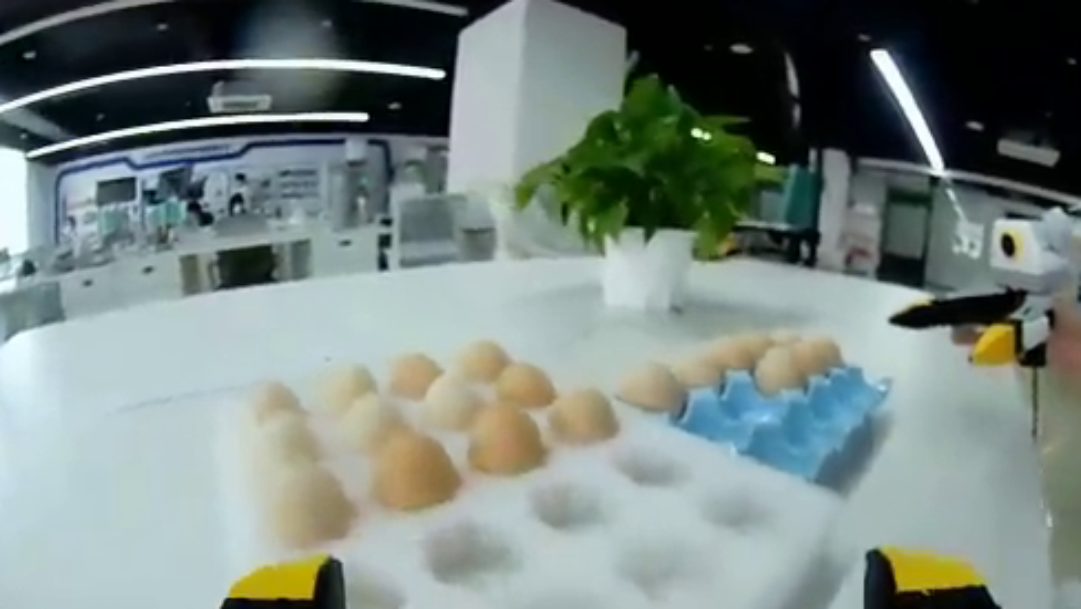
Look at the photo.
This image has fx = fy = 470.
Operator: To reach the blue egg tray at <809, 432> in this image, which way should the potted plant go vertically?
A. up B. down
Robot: B. down
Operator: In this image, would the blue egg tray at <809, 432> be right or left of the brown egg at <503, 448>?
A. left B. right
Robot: B. right
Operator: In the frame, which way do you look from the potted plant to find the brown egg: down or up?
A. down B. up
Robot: A. down
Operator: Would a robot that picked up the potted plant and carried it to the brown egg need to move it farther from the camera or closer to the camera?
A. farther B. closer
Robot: B. closer
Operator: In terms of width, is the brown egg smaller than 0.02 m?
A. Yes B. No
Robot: B. No
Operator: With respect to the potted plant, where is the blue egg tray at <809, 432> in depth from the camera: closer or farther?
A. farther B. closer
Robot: B. closer
